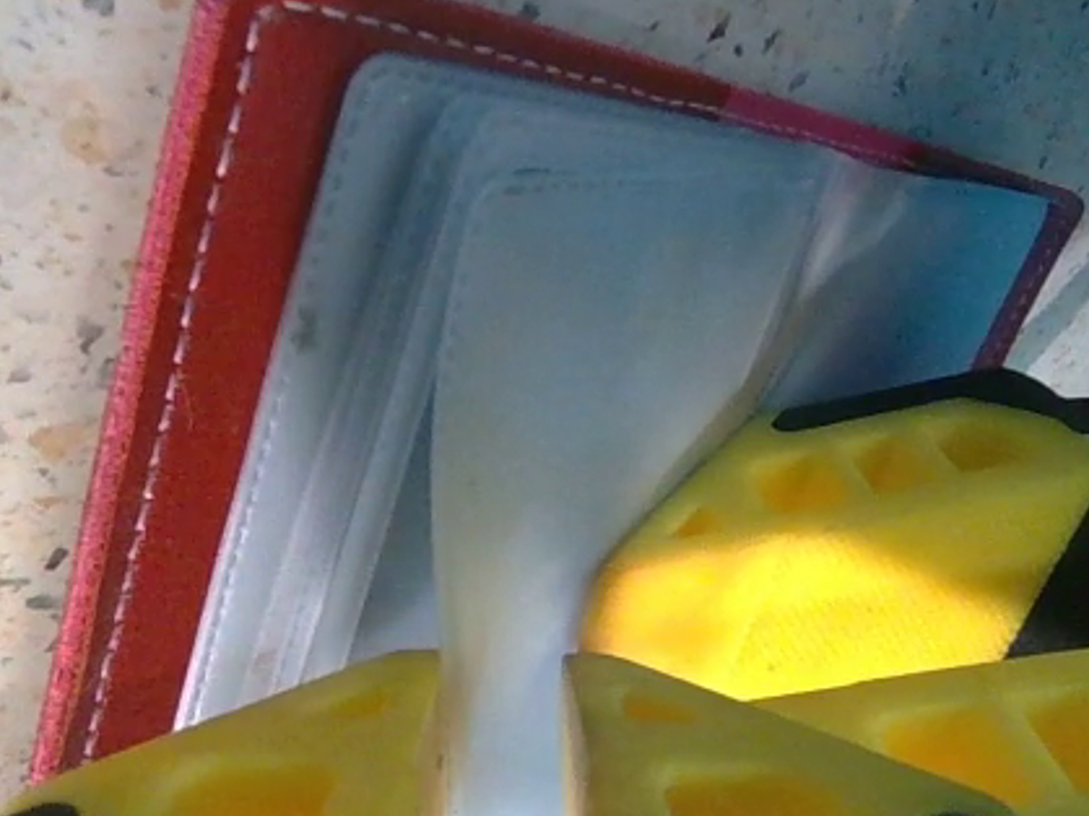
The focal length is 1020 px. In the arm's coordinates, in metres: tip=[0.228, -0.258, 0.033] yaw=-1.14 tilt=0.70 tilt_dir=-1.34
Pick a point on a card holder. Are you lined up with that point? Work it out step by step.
Card holder: pixel (217, 232)
Spot straight below the gripper: (408, 605)
Gap right in the image ≈ -0.011 m
Gap up in the image ≈ 0.045 m
Image right, in the arm's axes = (cos(yaw), sin(yaw)) = (cos(-1.14), sin(-1.14)) = (0.418, -0.909)
Image up, in the arm's axes = (-sin(yaw), cos(yaw)) = (0.909, 0.418)
Move = gap right * image right + gap up * image up = -0.011 * (0.418, -0.909) + 0.045 * (0.909, 0.418) = (0.036, 0.029) m
Target = tip + move = (0.228, -0.258) + (0.036, 0.029) = (0.264, -0.229) m
Length of the move = sqrt(0.036^2 + 0.029^2) = 0.046 m
Lined up (within 0.02 m)? 0.046 >= 0.02, so no
